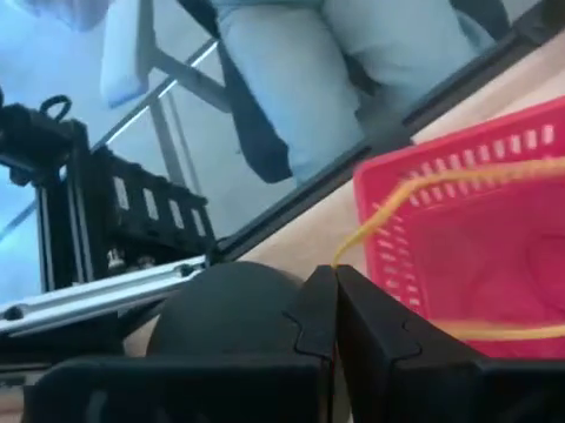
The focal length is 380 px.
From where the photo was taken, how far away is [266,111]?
2.170 feet

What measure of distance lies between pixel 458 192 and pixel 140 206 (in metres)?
0.362

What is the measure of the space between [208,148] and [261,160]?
944 mm

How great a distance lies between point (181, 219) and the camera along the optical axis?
51.2 centimetres

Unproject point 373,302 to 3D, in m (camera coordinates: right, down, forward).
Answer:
(0.019, 0.019, 0.079)

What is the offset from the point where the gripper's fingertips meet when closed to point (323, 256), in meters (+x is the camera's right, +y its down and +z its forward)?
(0.013, 0.012, 0.156)

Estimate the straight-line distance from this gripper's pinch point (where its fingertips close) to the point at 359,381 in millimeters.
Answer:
34

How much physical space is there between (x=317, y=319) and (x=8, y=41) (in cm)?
412.7

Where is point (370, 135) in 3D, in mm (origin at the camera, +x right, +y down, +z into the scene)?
(61, -52, 262)

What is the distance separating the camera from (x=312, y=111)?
0.597 meters

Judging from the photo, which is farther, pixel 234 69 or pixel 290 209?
pixel 234 69

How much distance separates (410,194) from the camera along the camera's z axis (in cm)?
20.2

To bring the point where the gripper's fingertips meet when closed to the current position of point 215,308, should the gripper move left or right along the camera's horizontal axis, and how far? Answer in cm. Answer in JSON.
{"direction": "left", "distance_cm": 6.0}

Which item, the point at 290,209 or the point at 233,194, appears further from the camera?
the point at 233,194

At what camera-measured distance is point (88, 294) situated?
0.935 ft

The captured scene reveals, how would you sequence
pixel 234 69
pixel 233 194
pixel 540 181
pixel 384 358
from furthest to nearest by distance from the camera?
pixel 233 194 > pixel 234 69 > pixel 540 181 > pixel 384 358

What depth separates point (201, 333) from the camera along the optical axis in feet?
0.856

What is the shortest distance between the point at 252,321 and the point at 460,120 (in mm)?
186

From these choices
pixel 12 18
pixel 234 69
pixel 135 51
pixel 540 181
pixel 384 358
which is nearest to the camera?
pixel 384 358

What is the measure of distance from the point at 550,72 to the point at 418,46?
0.363 metres

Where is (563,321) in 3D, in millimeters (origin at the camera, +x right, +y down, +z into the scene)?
(138, 54, 180)

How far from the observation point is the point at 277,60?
25.14 inches

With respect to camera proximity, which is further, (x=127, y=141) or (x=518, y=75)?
(x=127, y=141)

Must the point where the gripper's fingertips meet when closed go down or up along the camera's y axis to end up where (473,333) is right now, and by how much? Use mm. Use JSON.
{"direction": "down", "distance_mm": 44}

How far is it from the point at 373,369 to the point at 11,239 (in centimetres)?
261.7

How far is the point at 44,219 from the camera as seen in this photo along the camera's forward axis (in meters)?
0.430

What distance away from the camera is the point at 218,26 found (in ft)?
2.451
